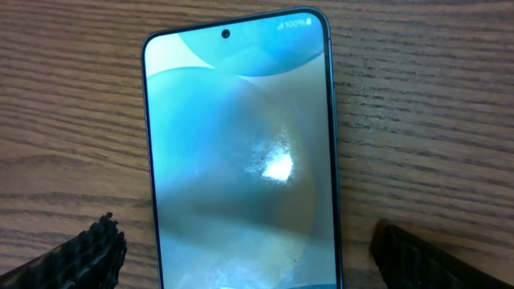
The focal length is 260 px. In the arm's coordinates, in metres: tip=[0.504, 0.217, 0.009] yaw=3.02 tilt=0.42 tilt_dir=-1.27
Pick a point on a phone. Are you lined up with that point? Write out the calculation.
Phone: pixel (238, 84)
Going straight down, the gripper lands at: (256, 233)
Error right in the picture ≈ -0.007 m
Error up in the picture ≈ 0.058 m
Picture right, in the arm's axes = (cos(yaw), sin(yaw)) = (cos(3.02), sin(3.02)) = (-0.993, 0.121)
Picture up, in the arm's axes = (-sin(yaw), cos(yaw)) = (-0.121, -0.993)
Move = error right × picture right + error up × picture up = -0.007 × (-0.993, 0.121) + 0.058 × (-0.121, -0.993) = (0.000, -0.058) m
Target = tip + move = (0.504, 0.217) + (0.000, -0.058) = (0.504, 0.159) m
Length of the move = √(0.000² + (-0.058)²) = 0.058 m
Lined up (within 0.02 m)? 0.058 ≥ 0.02, so no
